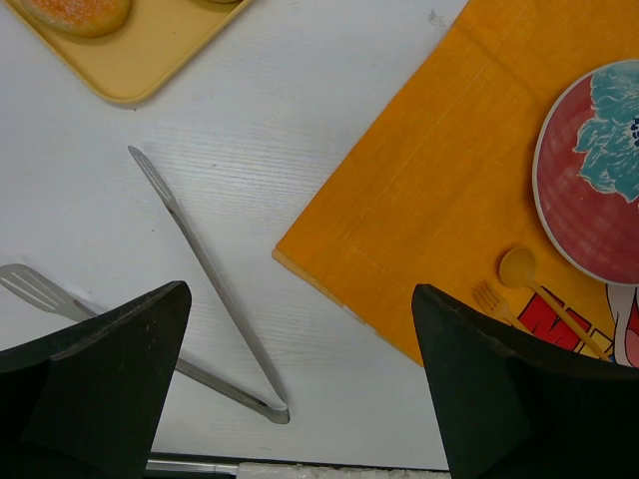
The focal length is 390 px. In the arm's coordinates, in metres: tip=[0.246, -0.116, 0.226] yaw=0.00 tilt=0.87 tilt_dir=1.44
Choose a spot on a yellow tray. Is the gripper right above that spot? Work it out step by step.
Yellow tray: pixel (150, 63)
Going straight down, the gripper lands at: (274, 259)
Offset right in the picture ≈ -0.109 m
Offset up in the picture ≈ 0.170 m
Picture right, in the arm's axes = (cos(yaw), sin(yaw)) = (cos(0.00), sin(0.00)) = (1.000, 0.000)
Picture up, in the arm's axes = (-sin(yaw), cos(yaw)) = (0.000, 1.000)
Move = offset right × picture right + offset up × picture up = -0.109 × (1.000, 0.000) + 0.170 × (0.000, 1.000) = (-0.109, 0.170) m
New position = tip + move = (0.246, -0.116) + (-0.109, 0.170) = (0.137, 0.054) m
Length of the move = √((-0.109)² + 0.170²) = 0.202 m
Lined up (within 0.02 m)? 0.202 ≥ 0.02, so no
